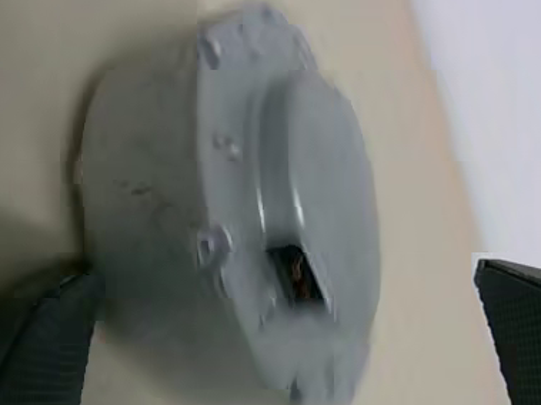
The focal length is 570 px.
1. Tell me the distance from the viewpoint to the point at (284, 404).
10 cm
2. Judging by depth only, is the point at (54, 294) nearer to the viewer than the point at (304, 365)?
Yes
3. Camera distance of the point at (120, 348)?
10 cm
